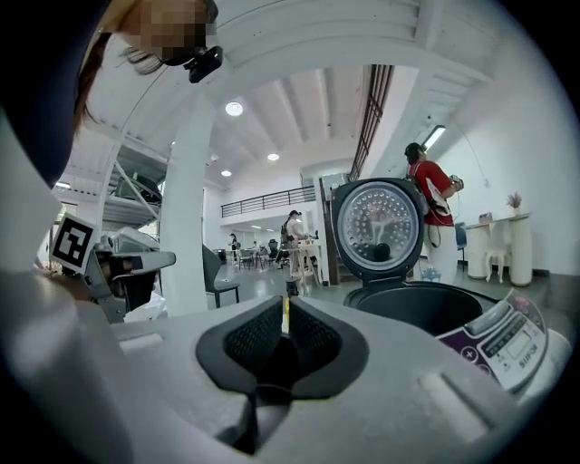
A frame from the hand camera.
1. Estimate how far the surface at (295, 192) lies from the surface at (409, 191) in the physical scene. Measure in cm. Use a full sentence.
The Euclidean distance from the surface at (409, 191) to the surface at (295, 192) measures 627cm.
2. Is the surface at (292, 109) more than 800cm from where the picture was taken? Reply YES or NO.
NO
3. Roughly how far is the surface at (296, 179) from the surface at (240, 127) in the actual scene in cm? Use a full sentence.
Measured in 3D, the distance from the surface at (296, 179) to the surface at (240, 127) is 342cm.
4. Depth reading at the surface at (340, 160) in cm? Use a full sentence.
The camera depth at the surface at (340, 160) is 608cm.
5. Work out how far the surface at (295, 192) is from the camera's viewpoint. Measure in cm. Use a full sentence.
The surface at (295, 192) lies at roughly 635cm from the camera.
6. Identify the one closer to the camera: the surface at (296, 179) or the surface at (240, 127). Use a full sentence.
Looking at the surface at (296, 179) and the surface at (240, 127), what sits nearer the lens is the surface at (240, 127).
